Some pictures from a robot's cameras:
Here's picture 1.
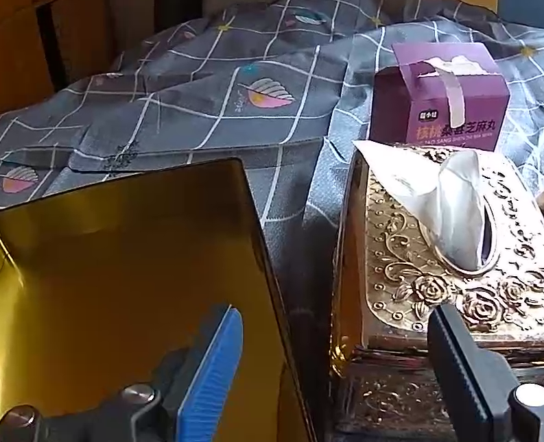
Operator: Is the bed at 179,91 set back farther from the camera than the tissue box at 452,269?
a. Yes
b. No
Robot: a. Yes
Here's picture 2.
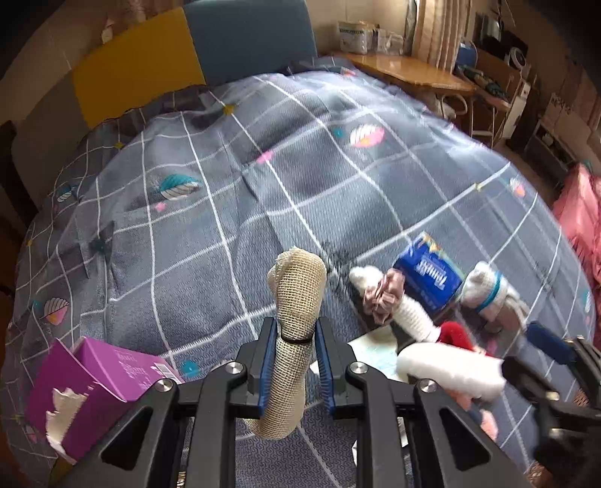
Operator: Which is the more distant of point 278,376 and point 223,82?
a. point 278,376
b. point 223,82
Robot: b. point 223,82
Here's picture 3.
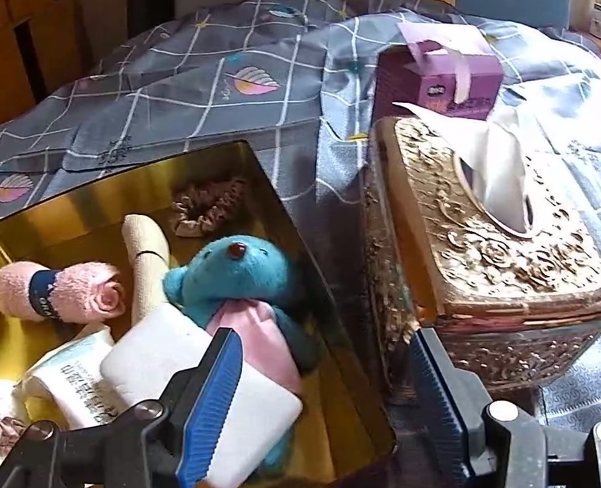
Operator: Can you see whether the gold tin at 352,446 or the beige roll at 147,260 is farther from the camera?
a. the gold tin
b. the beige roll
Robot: b. the beige roll
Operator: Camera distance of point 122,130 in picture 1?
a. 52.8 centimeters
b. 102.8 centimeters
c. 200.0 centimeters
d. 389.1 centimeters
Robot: a. 52.8 centimeters
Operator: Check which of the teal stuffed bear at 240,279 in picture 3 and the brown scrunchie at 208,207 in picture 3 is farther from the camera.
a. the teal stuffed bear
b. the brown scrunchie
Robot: b. the brown scrunchie
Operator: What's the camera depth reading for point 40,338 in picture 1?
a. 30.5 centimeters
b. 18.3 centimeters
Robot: a. 30.5 centimeters
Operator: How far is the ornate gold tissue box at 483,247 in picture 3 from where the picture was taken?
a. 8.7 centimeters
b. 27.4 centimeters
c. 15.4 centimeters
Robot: c. 15.4 centimeters
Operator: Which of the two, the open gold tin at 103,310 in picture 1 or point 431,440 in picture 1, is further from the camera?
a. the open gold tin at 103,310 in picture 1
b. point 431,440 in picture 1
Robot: a. the open gold tin at 103,310 in picture 1
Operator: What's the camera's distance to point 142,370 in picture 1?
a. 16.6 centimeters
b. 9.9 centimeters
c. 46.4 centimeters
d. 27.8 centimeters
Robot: d. 27.8 centimeters
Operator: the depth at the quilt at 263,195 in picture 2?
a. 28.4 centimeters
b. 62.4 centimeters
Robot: a. 28.4 centimeters
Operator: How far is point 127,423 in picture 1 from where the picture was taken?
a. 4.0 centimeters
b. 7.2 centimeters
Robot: b. 7.2 centimeters
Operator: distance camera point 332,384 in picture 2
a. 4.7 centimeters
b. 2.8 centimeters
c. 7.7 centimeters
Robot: c. 7.7 centimeters
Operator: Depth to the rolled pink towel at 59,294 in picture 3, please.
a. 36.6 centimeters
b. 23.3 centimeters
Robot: b. 23.3 centimeters
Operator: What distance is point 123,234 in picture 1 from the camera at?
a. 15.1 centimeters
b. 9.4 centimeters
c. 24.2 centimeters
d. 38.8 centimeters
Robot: d. 38.8 centimeters
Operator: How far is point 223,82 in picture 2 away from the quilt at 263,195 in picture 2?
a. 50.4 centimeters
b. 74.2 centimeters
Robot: a. 50.4 centimeters
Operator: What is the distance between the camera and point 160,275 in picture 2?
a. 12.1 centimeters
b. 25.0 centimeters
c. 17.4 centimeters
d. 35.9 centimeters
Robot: b. 25.0 centimeters
